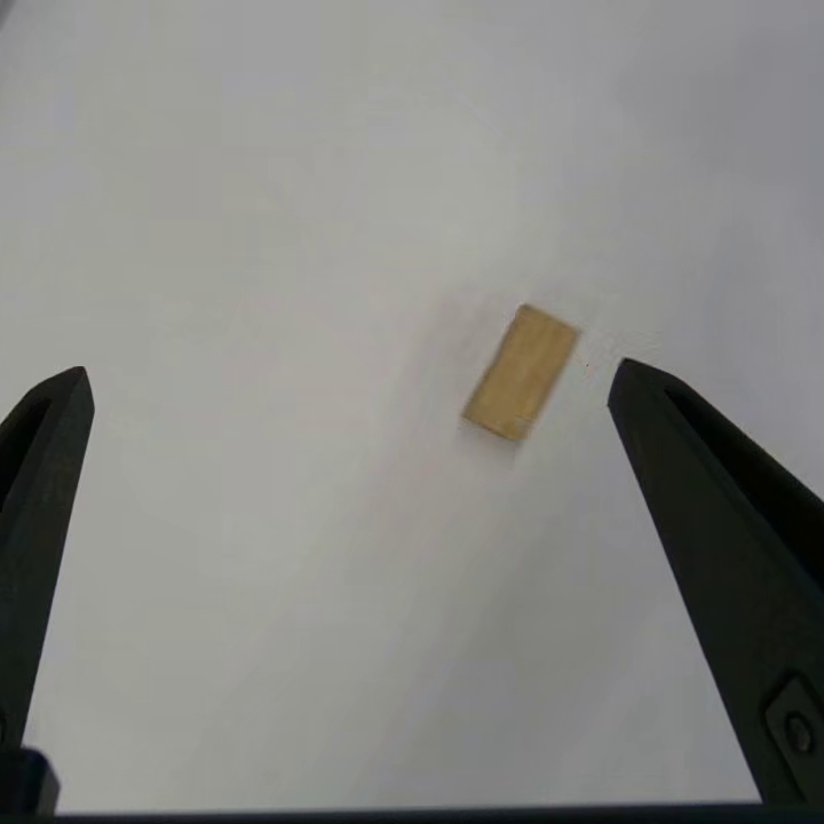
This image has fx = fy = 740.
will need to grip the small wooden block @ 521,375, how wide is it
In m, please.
0.029 metres
